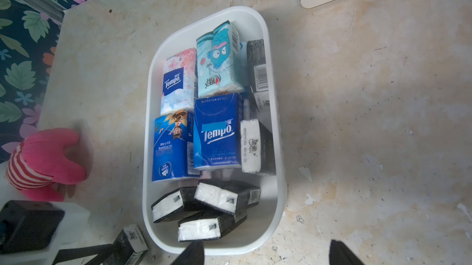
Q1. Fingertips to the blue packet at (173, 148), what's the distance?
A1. The blue packet at (173, 148) is 14.9 cm away.

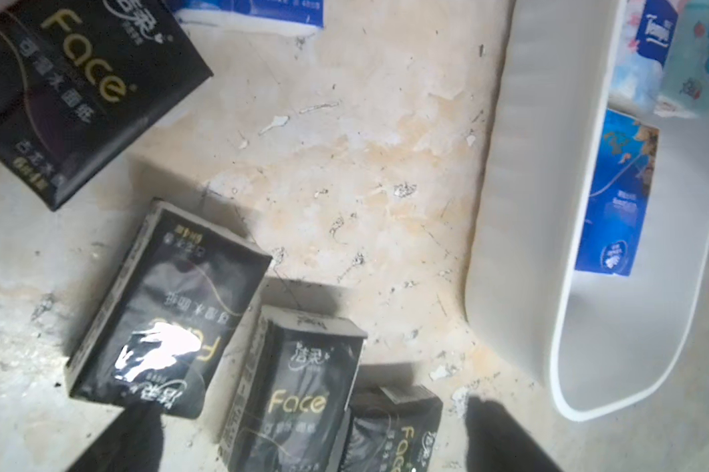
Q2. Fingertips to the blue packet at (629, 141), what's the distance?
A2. The blue packet at (629, 141) is 20.7 cm away.

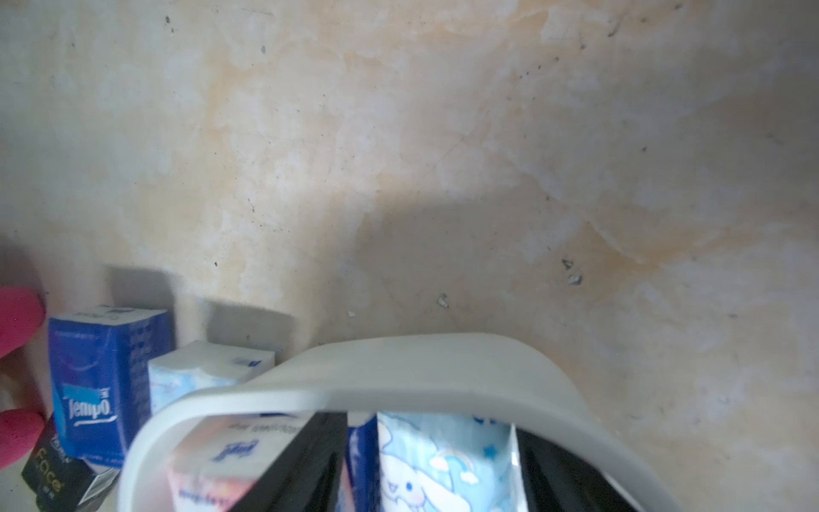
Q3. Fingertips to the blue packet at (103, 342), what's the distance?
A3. The blue packet at (103, 342) is 15.5 cm away.

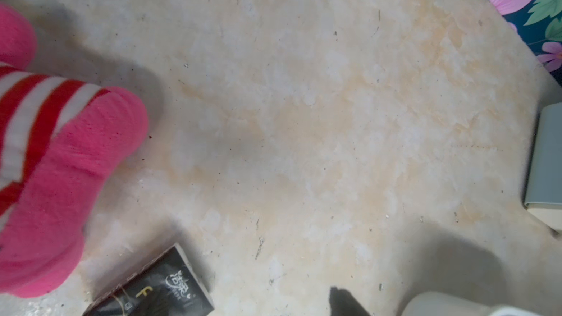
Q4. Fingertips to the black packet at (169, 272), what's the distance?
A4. The black packet at (169, 272) is 7.6 cm away.

